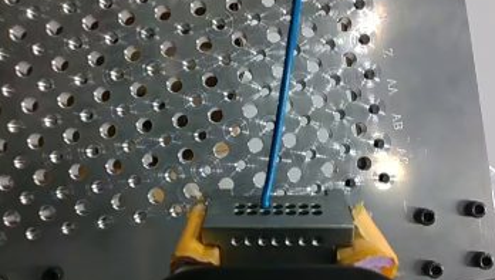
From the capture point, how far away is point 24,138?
24.5 cm

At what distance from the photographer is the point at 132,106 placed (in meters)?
0.245

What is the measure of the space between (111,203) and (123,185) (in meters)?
0.012

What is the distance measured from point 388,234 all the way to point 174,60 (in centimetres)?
15.8

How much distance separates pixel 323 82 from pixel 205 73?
67mm

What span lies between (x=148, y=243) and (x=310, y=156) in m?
0.104

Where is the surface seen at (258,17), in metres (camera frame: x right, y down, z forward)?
(0.006, -0.070, 0.248)

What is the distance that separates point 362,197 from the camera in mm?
243

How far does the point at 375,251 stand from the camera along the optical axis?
11.0 cm

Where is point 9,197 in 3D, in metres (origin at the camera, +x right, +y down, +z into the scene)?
(-0.132, 0.032, 0.244)

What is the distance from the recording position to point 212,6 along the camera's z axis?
0.247m

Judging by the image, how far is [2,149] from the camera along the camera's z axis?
24.6 centimetres

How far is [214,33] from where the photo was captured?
24.6 centimetres

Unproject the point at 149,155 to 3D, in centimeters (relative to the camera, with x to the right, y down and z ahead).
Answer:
(-5.5, 0.9, 24.5)

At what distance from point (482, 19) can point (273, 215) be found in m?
0.228

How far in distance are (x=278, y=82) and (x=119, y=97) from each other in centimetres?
9.0

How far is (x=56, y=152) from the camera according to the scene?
245mm

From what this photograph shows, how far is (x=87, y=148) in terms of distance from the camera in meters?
0.245
